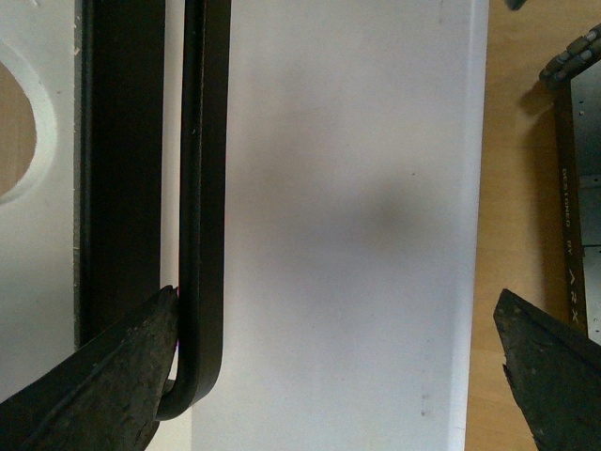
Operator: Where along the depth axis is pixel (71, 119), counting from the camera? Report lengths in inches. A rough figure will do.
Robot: 4 inches.
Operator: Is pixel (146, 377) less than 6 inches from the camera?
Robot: Yes.
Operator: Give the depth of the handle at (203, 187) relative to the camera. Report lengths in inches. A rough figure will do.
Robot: 4 inches.
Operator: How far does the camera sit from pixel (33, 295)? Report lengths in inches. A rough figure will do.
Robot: 4 inches.
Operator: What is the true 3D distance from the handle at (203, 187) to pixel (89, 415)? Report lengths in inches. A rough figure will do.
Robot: 2 inches.
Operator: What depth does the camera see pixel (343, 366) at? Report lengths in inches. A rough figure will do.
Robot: 9 inches.
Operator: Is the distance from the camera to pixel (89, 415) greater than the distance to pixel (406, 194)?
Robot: No.
